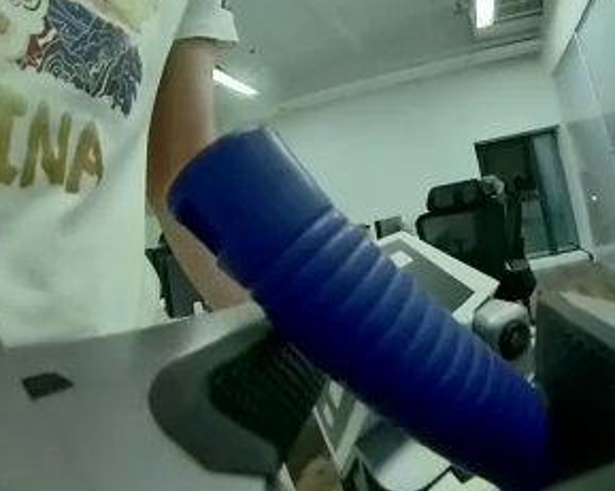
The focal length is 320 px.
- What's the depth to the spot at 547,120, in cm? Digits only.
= 313.3
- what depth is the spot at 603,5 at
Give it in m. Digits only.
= 1.158
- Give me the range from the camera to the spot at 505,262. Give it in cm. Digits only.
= 158.3
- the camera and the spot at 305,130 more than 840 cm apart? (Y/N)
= N
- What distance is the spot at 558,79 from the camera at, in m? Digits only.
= 2.621
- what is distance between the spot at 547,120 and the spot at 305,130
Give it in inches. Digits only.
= 142.1
